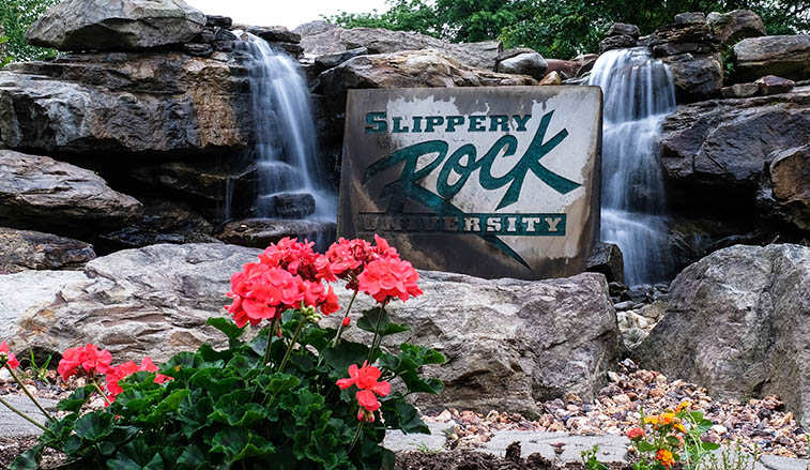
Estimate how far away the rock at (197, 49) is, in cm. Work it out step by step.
Edges: (182, 49), (213, 50)
Physical span ≈ 38.7 cm
Apparent span = √((213 − 182)² + (50 − 49)²) = 31 px
Focal length ≈ 780 px
Distance from the camera = focal length × physical span ÷ apparent span = 780 × 38.7 ÷ 31 = 973.7 cm
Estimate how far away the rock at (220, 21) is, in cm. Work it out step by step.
Edges: (206, 19), (232, 23)
Physical span ≈ 35.6 cm
Apparent span = √((232 − 206)² + (23 − 19)²) = 26 px
Distance from the camera = focal length × physical span ÷ apparent span = 780 × 35.6 ÷ 26 = 1068.0 cm
